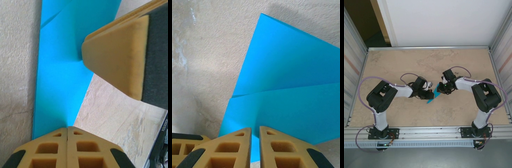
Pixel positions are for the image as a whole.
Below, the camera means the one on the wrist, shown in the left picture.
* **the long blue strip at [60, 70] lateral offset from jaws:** Left: 0.004 metres
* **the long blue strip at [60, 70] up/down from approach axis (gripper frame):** Up: 0.043 metres
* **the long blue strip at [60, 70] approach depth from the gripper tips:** 0.007 metres
